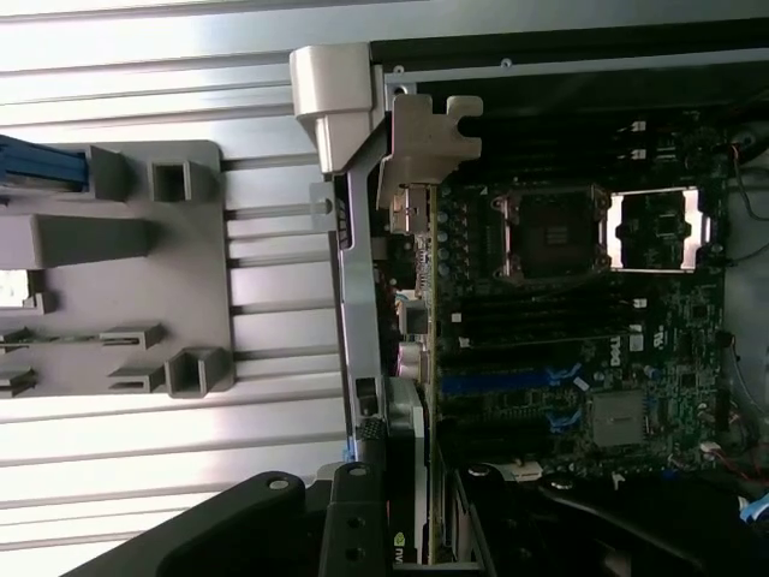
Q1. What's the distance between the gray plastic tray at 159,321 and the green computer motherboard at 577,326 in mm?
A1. 346 mm

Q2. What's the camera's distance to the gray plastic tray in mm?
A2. 395 mm

